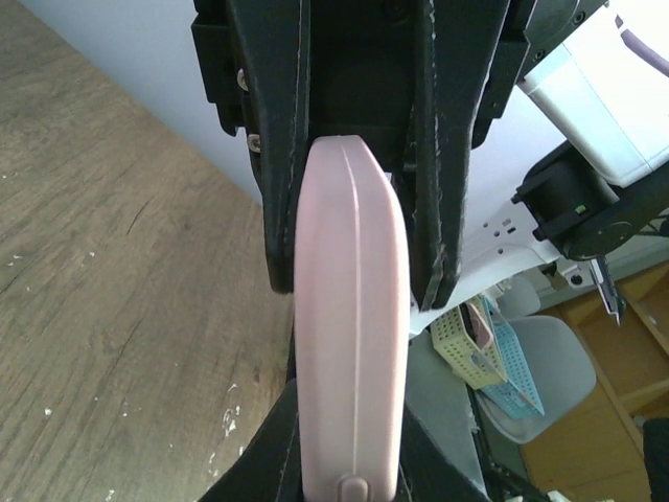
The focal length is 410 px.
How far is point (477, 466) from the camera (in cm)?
78.8
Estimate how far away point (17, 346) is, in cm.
31.1
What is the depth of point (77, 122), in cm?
47.8
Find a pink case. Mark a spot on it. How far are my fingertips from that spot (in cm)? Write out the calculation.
Where the fingertips would meet: pixel (341, 403), depth ≈ 9.5 cm
Pink case: pixel (351, 255), depth ≈ 5.2 cm
Ahead = object depth − fingertip depth = 5.2 − 9.5 = -4.3 cm
Right of the fingertips ≈ 0.1 cm
Down from the fingertips ≈ -3.5 cm
Distance = √(ahead² + right² + down²) = √((-4.3)² + 0.1² + (-3.5)²) = 5.5 cm
